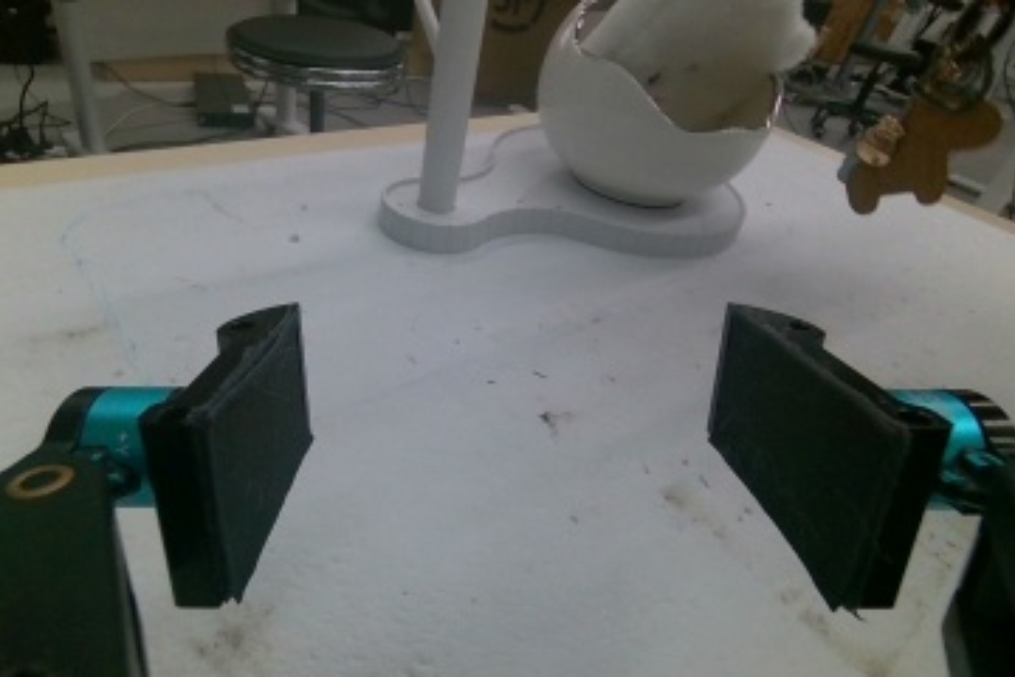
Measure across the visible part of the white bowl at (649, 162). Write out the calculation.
Actual size ≈ 12.5 cm
Edge pixels: (540, 76), (750, 160)
Size in the image = sqrt((750 - 540)^2 + (160 - 76)^2) = 226 px
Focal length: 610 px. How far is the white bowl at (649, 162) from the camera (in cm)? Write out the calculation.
Depth = focal length * actual size / size in the image = 610 * 12.5 / 226 = 33.7 cm
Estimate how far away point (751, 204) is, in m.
0.44
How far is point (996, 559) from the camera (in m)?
0.06
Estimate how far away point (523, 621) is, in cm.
16.4
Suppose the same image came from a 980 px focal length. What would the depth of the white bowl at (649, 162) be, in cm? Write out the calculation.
Depth = focal length * actual size / size in the image = 980 * 12.5 / 226 = 54.2 cm
